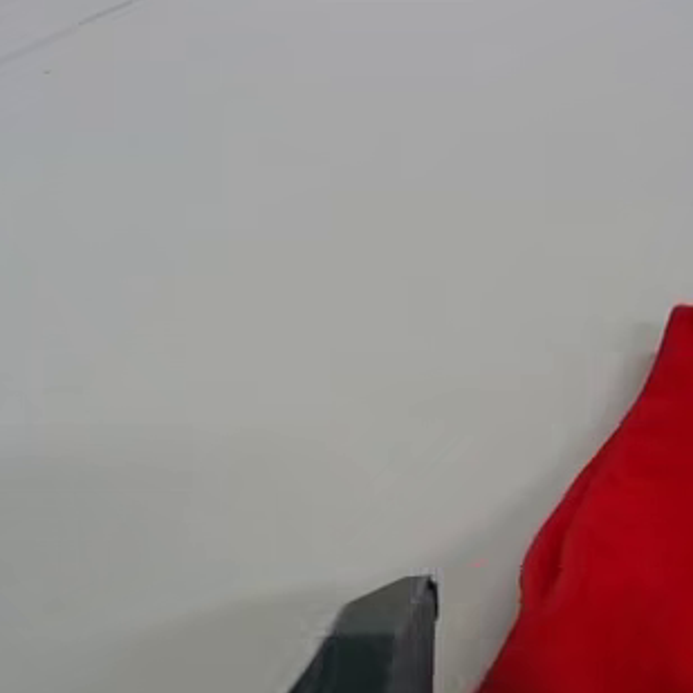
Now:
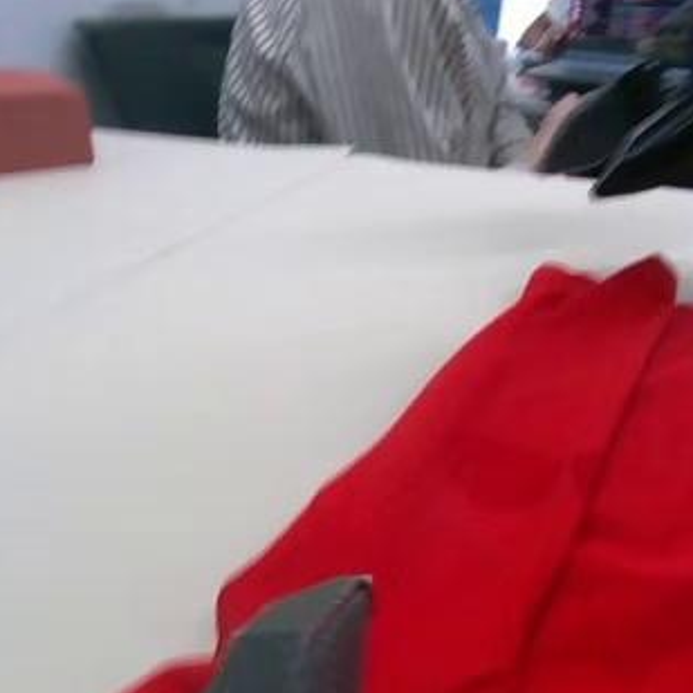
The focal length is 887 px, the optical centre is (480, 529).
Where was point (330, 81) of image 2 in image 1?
out of view
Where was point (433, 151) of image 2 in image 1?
out of view
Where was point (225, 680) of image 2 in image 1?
on the gripper
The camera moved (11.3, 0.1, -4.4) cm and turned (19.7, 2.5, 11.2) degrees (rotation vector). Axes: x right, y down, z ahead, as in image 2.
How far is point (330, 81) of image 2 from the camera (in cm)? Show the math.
Same point in image 1: out of view, so can't triangulate
Estimated depth ≈ 94.2 cm
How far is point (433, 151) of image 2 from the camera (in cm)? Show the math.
Same point in image 1: out of view, so can't triangulate
Estimated depth ≈ 94.9 cm
